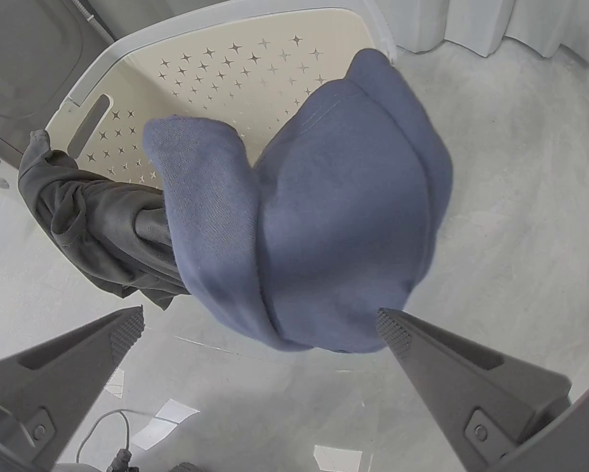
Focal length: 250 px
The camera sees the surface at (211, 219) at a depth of 91 millimetres.
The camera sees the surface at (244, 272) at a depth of 94 millimetres.
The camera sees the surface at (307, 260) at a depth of 94 millimetres.
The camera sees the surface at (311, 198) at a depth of 92 millimetres.
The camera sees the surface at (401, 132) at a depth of 89 millimetres.
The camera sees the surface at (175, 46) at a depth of 247 millimetres.
